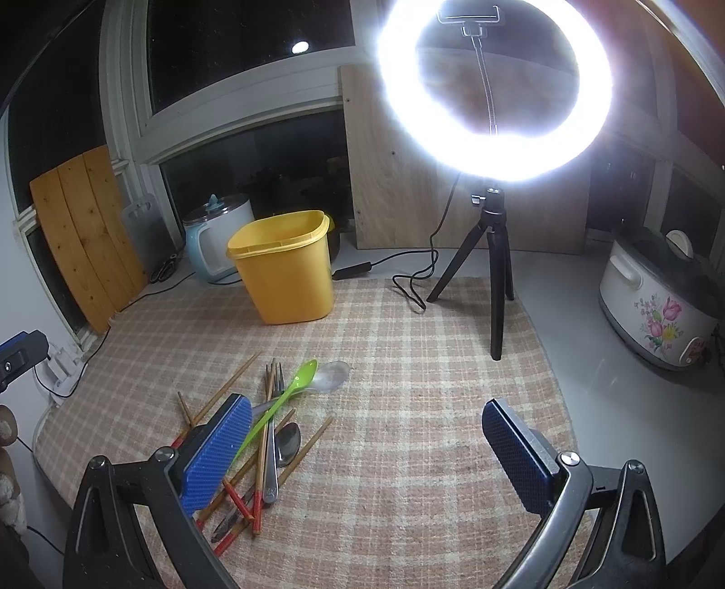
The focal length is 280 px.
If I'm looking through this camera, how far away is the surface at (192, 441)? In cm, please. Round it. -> Approx. 7 cm
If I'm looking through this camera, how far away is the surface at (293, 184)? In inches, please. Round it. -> Approx. 25 in
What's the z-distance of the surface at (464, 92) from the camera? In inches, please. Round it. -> Approx. 15 in
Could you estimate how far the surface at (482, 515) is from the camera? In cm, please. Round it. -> Approx. 18 cm
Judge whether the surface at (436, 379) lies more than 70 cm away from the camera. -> No
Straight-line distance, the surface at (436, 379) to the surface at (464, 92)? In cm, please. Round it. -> Approx. 52 cm
